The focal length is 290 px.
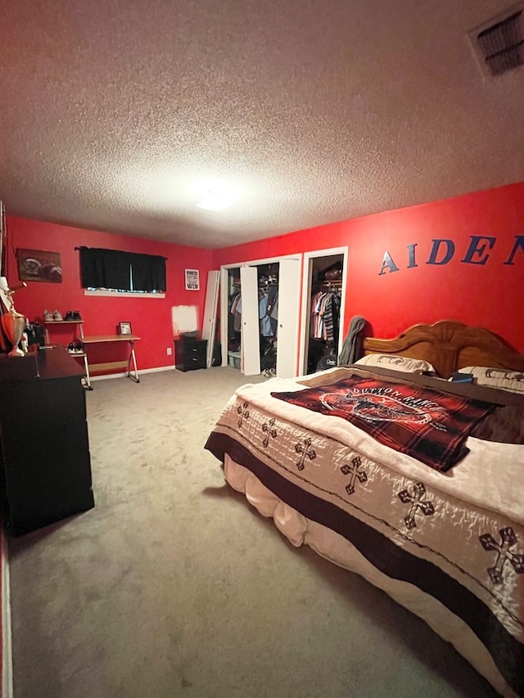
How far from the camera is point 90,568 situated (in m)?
1.40

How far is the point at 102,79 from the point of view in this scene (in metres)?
1.33

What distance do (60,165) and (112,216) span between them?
139 centimetres

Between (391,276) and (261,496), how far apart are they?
2673 mm

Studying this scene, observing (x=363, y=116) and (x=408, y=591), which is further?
(x=363, y=116)

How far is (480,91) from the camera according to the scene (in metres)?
1.33

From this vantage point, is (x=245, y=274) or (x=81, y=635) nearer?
(x=81, y=635)

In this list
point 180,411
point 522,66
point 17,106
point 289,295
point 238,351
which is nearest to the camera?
point 522,66

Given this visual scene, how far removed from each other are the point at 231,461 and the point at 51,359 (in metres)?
1.47

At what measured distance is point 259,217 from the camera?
346 centimetres

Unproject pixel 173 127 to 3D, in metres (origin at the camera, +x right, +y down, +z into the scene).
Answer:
(-0.52, -1.30, 1.68)

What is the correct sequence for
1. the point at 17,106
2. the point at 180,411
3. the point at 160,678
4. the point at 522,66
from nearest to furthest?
the point at 160,678 → the point at 522,66 → the point at 17,106 → the point at 180,411

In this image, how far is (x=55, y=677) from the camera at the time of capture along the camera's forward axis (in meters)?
0.99

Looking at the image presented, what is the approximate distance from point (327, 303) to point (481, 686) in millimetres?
3550

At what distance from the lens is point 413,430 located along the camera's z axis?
1.48 metres

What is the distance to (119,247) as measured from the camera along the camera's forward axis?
4543mm

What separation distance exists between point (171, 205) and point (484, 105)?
267 centimetres

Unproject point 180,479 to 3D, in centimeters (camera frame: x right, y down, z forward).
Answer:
(-60, 96, 211)

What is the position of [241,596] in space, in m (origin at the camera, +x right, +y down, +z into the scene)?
(-0.09, 1.11, 1.28)

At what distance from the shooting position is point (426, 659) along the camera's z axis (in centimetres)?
105

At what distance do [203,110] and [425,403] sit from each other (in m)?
2.22

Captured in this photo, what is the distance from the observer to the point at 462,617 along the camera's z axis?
101 centimetres

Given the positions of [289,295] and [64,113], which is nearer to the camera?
[64,113]
